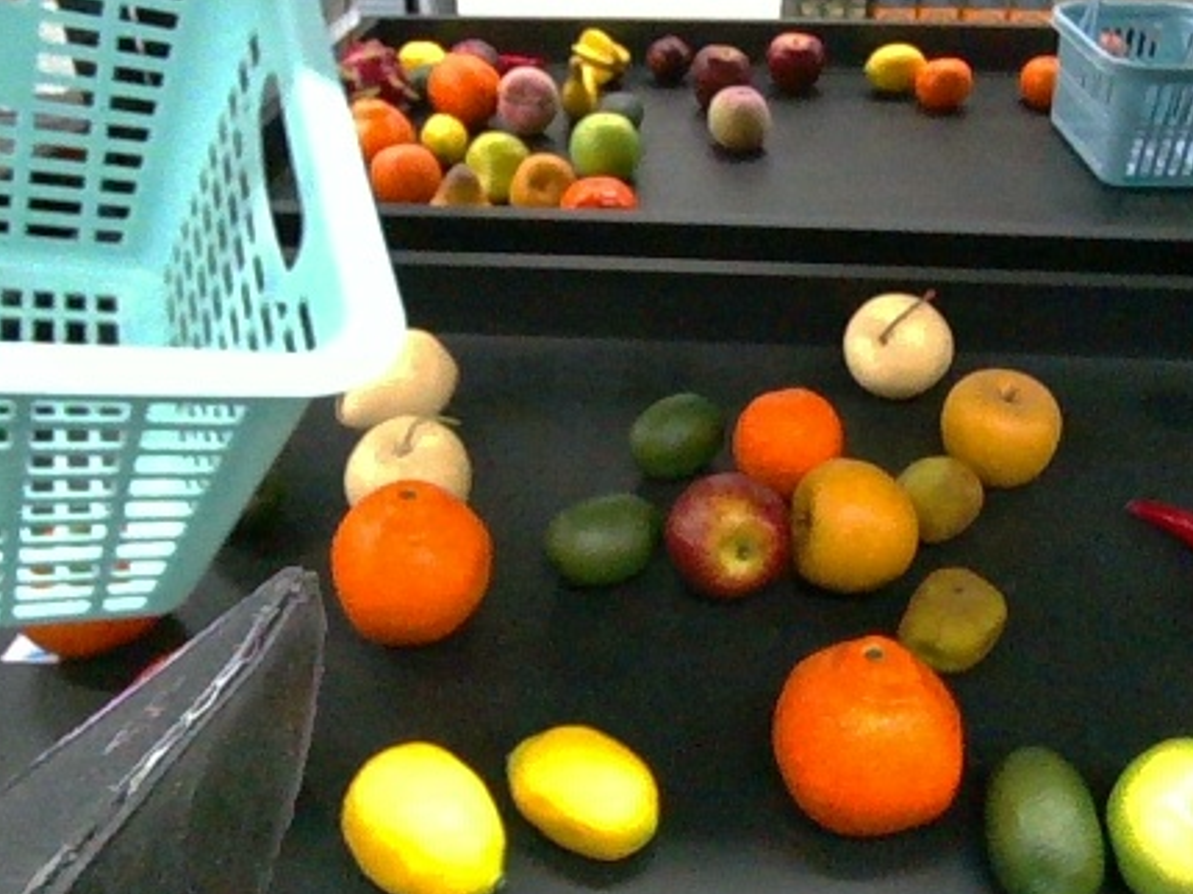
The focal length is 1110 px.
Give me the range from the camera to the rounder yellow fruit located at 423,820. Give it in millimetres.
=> roughly 515mm
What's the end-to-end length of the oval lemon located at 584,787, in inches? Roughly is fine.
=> roughly 3in
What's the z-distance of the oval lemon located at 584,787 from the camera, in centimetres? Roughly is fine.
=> roughly 54cm
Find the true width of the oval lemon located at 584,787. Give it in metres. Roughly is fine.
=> roughly 0.06m
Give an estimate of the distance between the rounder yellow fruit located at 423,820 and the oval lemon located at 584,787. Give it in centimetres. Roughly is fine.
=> roughly 8cm
